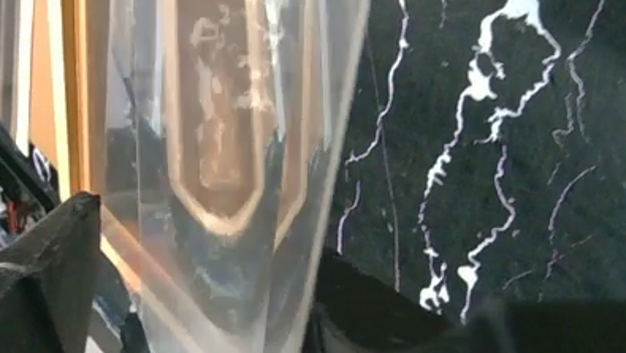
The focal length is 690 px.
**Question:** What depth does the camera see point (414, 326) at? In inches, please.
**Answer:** 3.1 in

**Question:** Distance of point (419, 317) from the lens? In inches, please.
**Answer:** 3.3 in

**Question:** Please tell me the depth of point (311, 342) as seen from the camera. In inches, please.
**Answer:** 3.8 in

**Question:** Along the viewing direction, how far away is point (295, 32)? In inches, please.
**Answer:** 10.0 in

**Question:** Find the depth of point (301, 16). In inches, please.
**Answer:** 9.8 in

